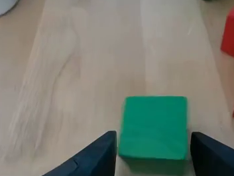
Query: Set the gripper width for the small green wooden cube at (154,126): how wide is it (centimeters)?
Result: 2.9 centimetres
Query: From the camera, how far is the small green wooden cube at (154,126) (centimeters)?
Result: 9.3 centimetres
